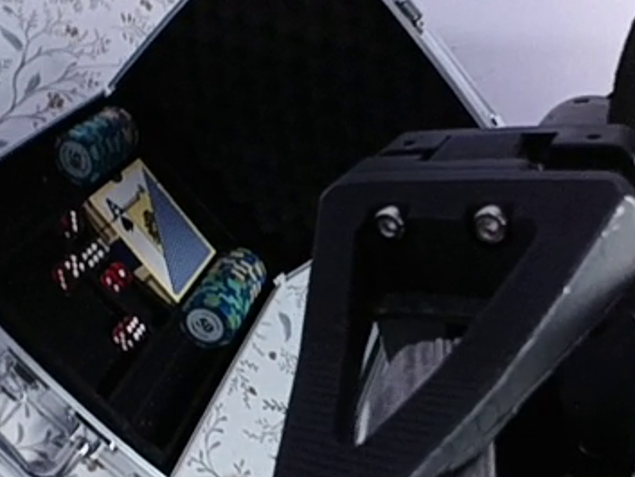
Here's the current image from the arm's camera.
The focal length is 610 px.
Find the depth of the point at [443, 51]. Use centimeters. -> roughly 35.8 cm
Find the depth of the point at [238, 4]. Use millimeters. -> roughly 375 mm
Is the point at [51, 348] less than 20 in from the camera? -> yes
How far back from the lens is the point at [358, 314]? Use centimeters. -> roughly 11.3 cm
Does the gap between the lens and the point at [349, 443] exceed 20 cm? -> no
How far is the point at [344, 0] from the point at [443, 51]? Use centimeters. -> roughly 6.7 cm
